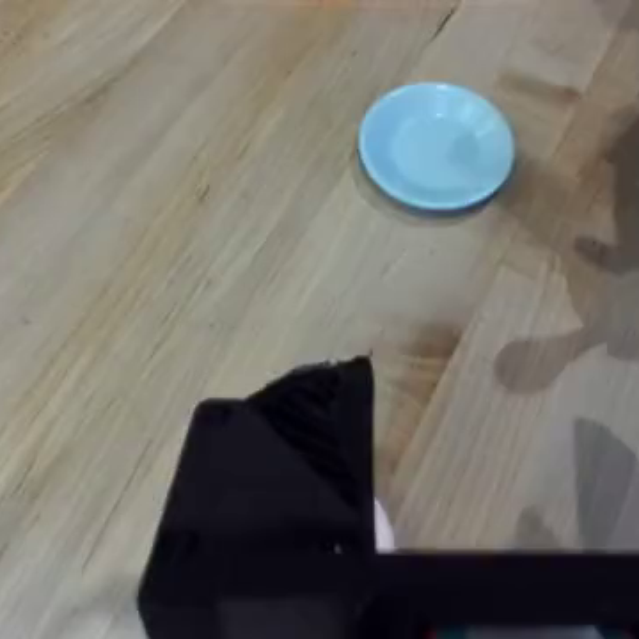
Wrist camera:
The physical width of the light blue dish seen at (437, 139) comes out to 8 cm.
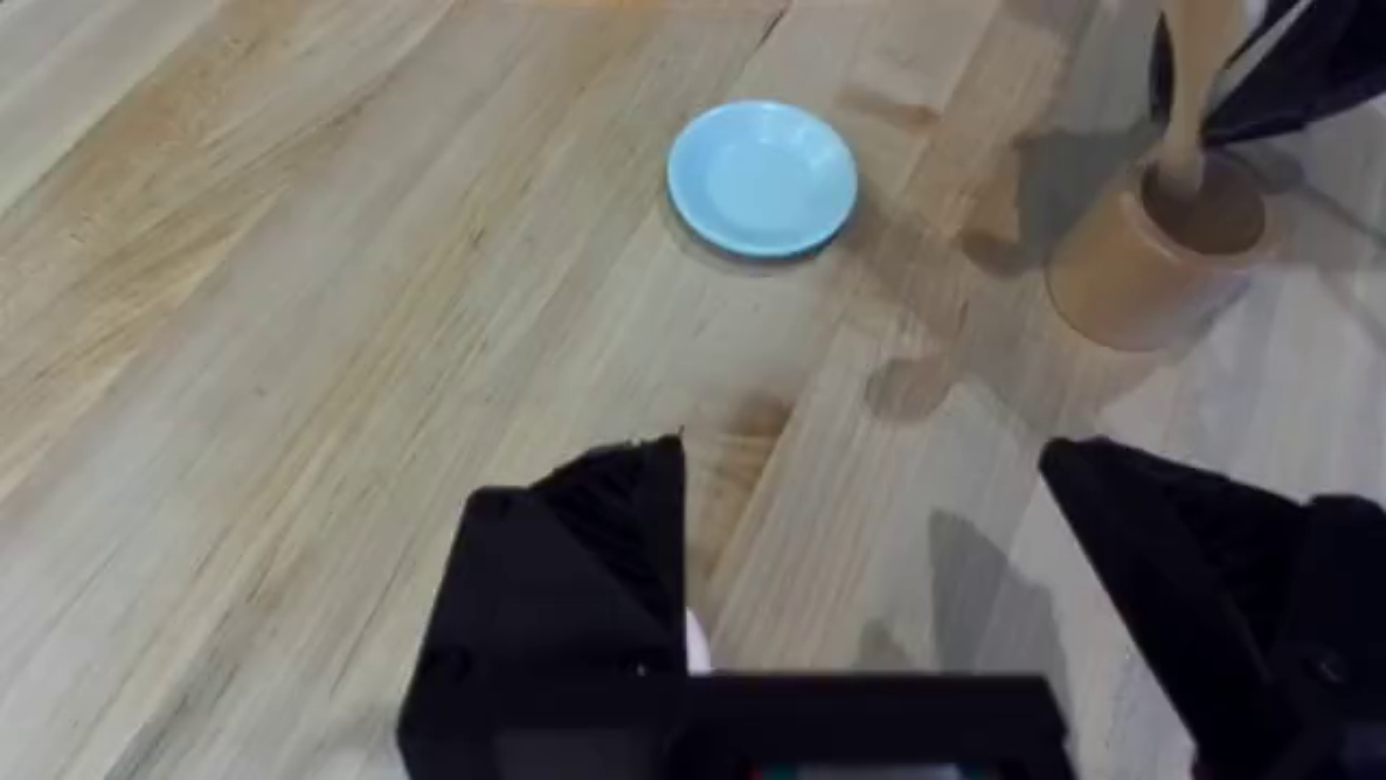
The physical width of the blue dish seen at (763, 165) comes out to 8 cm.
